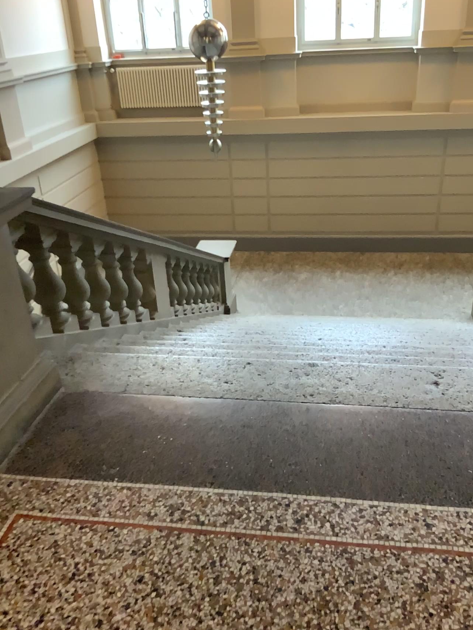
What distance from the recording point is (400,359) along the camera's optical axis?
293cm

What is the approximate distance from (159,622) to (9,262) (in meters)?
1.41

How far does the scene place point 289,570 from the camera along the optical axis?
1732 millimetres

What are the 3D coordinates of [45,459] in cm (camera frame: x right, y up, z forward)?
(-71, -54, 223)

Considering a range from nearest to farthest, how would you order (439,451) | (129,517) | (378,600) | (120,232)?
(378,600), (129,517), (439,451), (120,232)

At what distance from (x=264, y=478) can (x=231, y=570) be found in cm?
40

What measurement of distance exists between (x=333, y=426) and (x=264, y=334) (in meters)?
1.23

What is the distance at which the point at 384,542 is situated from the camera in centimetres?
180

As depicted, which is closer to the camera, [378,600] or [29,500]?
[378,600]

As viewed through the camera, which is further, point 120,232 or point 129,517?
point 120,232

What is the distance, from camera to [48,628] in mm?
1626

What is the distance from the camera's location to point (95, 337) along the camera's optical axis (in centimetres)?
326

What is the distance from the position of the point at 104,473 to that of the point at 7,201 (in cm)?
107

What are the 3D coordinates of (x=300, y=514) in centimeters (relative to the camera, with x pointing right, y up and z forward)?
(21, -64, 191)

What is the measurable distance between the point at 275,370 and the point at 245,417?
0.44 metres

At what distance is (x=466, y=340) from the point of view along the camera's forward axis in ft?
10.8

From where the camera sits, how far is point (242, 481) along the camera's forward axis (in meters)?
2.08

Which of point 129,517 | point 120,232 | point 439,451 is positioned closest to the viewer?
point 129,517

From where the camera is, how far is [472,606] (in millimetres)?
1601

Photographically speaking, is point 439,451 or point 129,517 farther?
point 439,451

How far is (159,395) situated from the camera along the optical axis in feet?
8.48

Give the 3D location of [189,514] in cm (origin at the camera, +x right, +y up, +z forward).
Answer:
(-15, -65, 195)

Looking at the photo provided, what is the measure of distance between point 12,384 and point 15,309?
0.97ft
